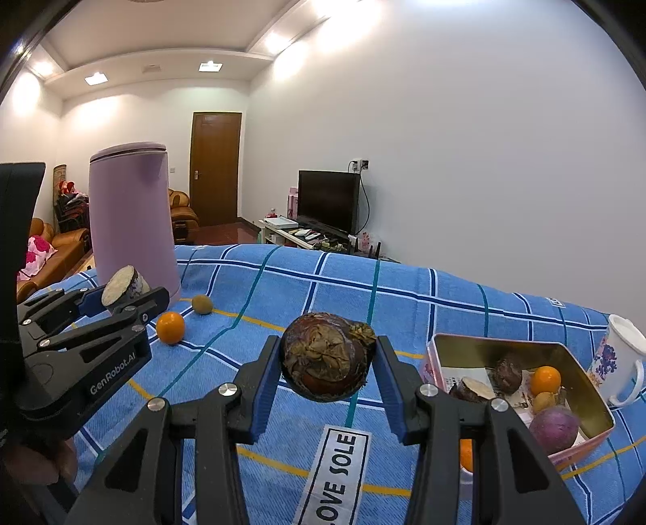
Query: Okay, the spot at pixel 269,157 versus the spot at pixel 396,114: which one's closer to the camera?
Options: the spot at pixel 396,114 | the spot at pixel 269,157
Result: the spot at pixel 396,114
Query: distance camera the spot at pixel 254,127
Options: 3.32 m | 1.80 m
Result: 3.32 m
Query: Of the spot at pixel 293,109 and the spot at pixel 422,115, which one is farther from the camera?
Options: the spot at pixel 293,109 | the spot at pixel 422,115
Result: the spot at pixel 293,109
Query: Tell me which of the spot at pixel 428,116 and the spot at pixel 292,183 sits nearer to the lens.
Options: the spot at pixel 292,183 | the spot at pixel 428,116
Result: the spot at pixel 428,116
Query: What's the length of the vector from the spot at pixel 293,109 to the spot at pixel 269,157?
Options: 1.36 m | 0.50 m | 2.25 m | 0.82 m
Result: 0.82 m
